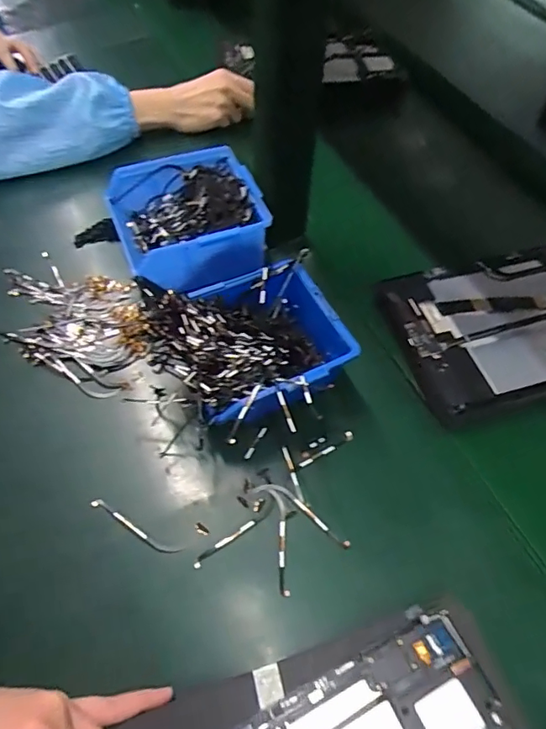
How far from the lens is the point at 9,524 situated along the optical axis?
0.366 m

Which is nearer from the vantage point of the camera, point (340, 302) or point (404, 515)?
point (404, 515)

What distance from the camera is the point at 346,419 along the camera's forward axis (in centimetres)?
41.7

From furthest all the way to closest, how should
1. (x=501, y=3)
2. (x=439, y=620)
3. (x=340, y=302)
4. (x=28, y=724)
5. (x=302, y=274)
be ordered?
(x=501, y=3) → (x=340, y=302) → (x=302, y=274) → (x=439, y=620) → (x=28, y=724)

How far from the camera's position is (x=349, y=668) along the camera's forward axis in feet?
0.974

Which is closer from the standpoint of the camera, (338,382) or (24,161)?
(338,382)

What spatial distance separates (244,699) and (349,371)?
258 millimetres

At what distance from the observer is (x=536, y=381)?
420 mm

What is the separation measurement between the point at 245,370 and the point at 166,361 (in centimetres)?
6.1

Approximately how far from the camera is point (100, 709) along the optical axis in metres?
0.280

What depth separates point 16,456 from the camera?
0.394 m

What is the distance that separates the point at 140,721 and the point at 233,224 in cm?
37.3

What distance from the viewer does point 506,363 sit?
43.0 centimetres

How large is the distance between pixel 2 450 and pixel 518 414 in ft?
1.376

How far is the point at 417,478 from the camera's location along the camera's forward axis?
39.9cm

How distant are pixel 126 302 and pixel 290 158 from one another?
38.9cm

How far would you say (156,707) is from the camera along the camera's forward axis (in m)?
0.291

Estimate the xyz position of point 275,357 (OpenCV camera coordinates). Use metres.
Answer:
(0.002, -0.005, 0.406)

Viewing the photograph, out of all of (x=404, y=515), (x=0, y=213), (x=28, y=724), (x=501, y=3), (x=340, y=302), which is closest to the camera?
(x=28, y=724)

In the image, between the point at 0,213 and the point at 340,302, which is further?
the point at 0,213

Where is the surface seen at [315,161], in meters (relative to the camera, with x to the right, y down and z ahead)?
(0.043, -0.204, 0.508)

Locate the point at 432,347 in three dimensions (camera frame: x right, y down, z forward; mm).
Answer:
(139, -14, 433)

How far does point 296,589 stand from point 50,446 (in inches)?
8.69
